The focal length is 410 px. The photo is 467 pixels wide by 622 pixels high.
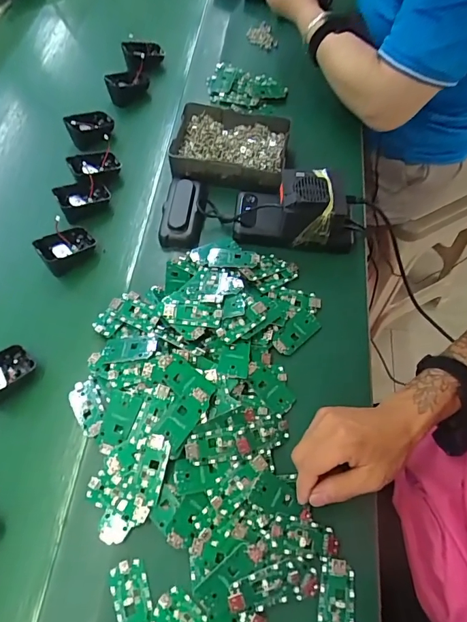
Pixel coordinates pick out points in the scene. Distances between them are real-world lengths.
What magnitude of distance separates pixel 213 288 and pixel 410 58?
0.419m

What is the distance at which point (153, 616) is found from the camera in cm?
35.7

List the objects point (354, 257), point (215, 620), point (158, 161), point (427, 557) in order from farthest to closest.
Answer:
point (158, 161) → point (354, 257) → point (427, 557) → point (215, 620)

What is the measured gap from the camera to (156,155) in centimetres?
63.3

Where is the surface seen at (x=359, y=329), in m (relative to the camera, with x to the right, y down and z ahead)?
(0.155, 0.022, 0.505)

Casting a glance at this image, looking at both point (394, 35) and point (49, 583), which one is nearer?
point (49, 583)

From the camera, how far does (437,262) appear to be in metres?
1.352

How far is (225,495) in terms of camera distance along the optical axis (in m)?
0.384

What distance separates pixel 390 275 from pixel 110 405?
78.6 centimetres

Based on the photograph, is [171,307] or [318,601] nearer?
[318,601]

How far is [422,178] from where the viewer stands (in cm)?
76.6

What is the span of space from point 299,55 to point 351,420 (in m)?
0.618

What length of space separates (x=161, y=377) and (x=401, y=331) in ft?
3.394

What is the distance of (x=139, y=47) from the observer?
0.699 meters

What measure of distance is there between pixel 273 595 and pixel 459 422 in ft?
0.844

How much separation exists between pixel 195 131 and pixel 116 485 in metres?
0.488

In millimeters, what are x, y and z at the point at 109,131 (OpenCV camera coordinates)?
(-196, -284, 649)

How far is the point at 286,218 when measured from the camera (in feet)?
1.614

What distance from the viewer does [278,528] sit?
379 mm

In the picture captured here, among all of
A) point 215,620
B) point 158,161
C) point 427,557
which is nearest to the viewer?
point 215,620

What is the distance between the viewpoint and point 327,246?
53.9 centimetres

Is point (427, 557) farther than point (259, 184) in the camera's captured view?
No

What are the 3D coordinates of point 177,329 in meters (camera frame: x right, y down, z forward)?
(-0.062, 0.020, 0.454)
